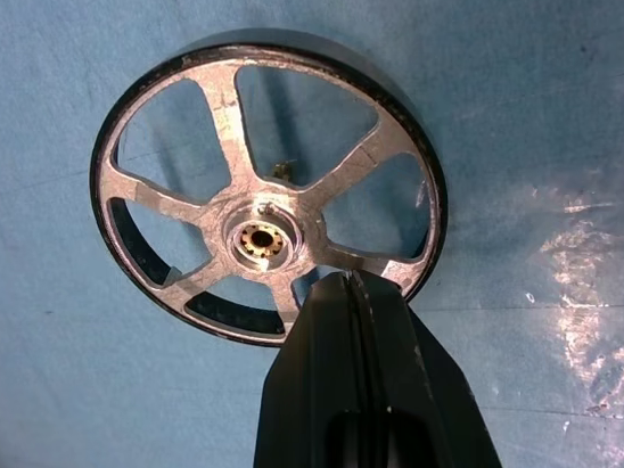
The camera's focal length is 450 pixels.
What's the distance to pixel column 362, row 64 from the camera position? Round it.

About 9 centimetres.

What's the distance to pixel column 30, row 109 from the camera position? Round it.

About 15 centimetres.

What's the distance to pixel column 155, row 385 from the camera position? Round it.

About 21 centimetres.

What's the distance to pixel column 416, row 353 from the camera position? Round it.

About 7 centimetres.

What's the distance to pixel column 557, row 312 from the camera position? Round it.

About 12 centimetres.

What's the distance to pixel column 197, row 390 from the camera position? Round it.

About 20 centimetres.

